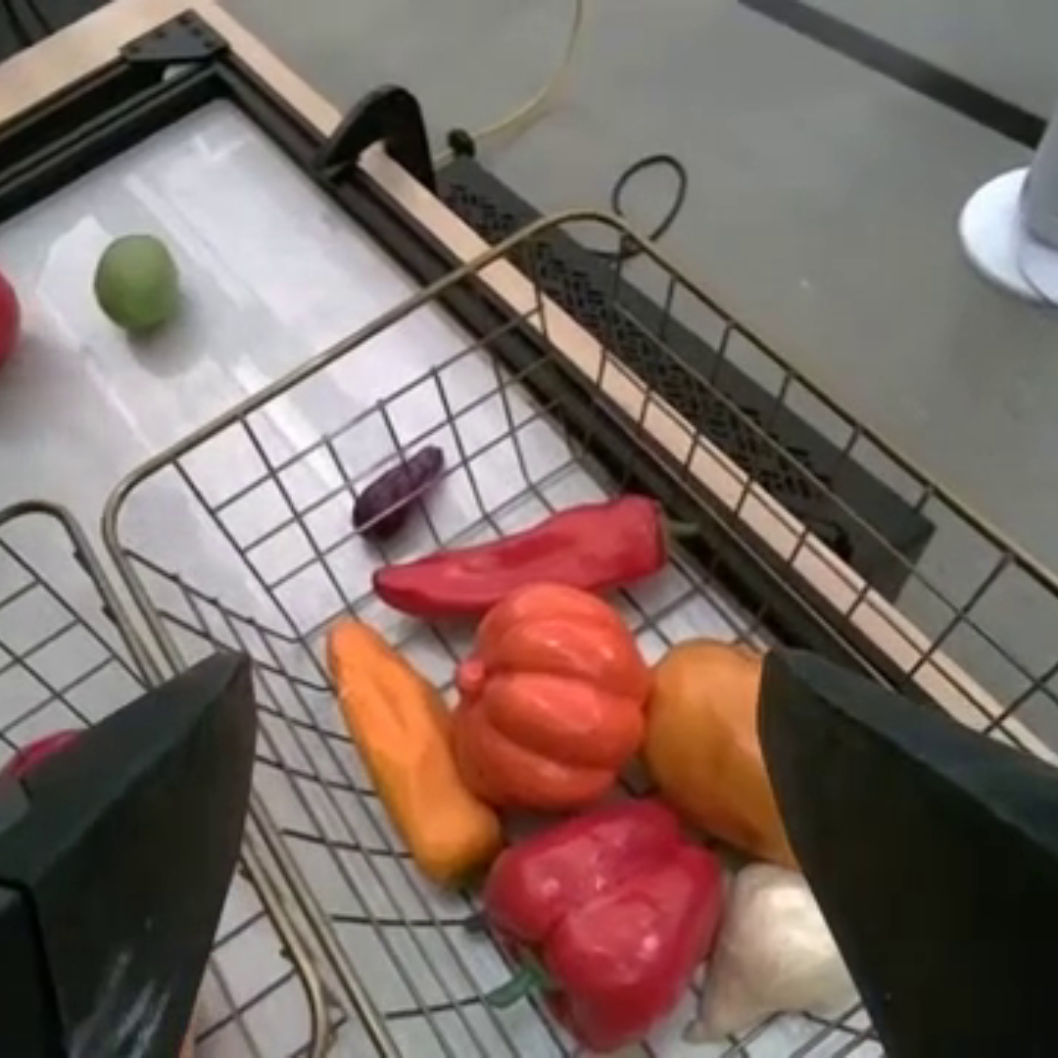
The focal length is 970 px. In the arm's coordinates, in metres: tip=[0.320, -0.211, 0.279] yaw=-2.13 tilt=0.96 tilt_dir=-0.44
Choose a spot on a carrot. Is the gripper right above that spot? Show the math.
Carrot: at (445, 821)
Spot straight below the gripper: (583, 1006)
Gap right in the picture ~ -0.045 m
Gap up in the picture ~ 0.066 m
Picture right, in the arm's axes = (cos(yaw), sin(yaw)) = (cos(-2.13), sin(-2.13)) = (-0.531, -0.848)
Picture up, in the arm's axes = (-sin(yaw), cos(yaw)) = (0.848, -0.531)
Move = gap right * picture right + gap up * picture up = -0.045 * (-0.531, -0.848) + 0.066 * (0.848, -0.531) = (0.080, 0.003) m
Target = tip + move = (0.320, -0.211) + (0.080, 0.003) = (0.400, -0.208) m
Length of the move = sqrt(0.080**2 + 0.003**2) = 0.080 m
Lined up (within 0.02 m)? 0.080 >= 0.02, so no
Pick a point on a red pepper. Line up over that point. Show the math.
Red pepper: at (601, 886)
Spot straight below the gripper: (583, 1006)
Gap right in the picture ~ 0.009 m
Gap up in the picture ~ 0.034 m
Picture right, in the arm's axes = (cos(yaw), sin(yaw)) = (cos(-2.13), sin(-2.13)) = (-0.531, -0.848)
Picture up, in the arm's axes = (-sin(yaw), cos(yaw)) = (0.848, -0.531)
Move = gap right * picture right + gap up * picture up = 0.009 * (-0.531, -0.848) + 0.034 * (0.848, -0.531) = (0.024, -0.026) m
Target = tip + move = (0.320, -0.211) + (0.024, -0.026) = (0.344, -0.237) m
Length of the move = sqrt(0.024**2 + (-0.026)**2) = 0.035 m
Lined up to begin with (within 0.02 m)? 0.035 >= 0.02, so no
